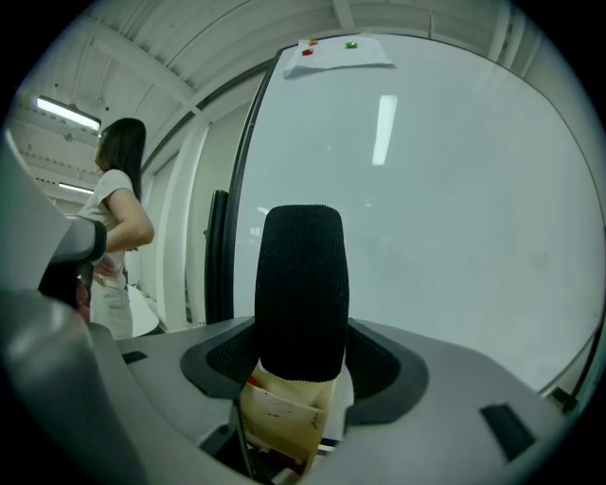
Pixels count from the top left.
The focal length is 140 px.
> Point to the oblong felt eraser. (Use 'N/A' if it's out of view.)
301,289
